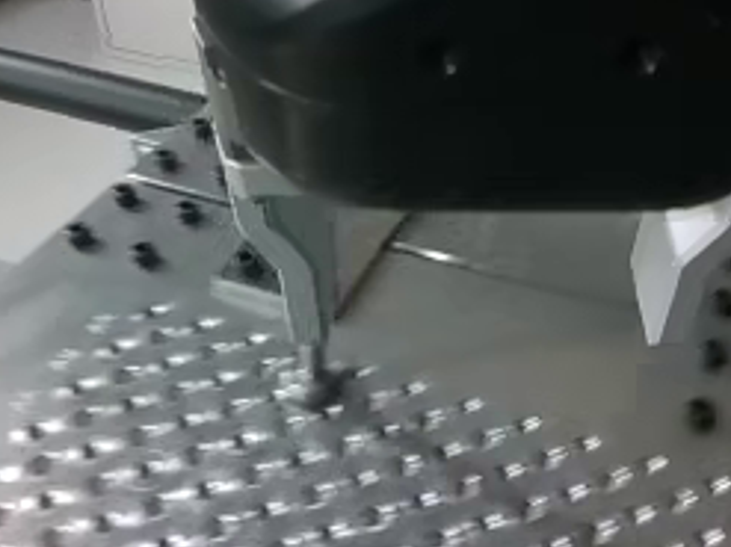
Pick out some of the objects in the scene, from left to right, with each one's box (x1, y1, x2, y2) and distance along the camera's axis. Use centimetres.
- black bolt: [65, 222, 98, 251]; 35.1 cm
- black bolt: [112, 183, 142, 210]; 37.4 cm
- black bolt: [130, 242, 163, 272]; 34.3 cm
- black bolt: [178, 201, 204, 228]; 36.5 cm
- black bolt: [237, 248, 266, 281]; 33.2 cm
- black bolt: [687, 399, 719, 435]; 28.9 cm
- black bolt: [701, 340, 731, 373]; 31.1 cm

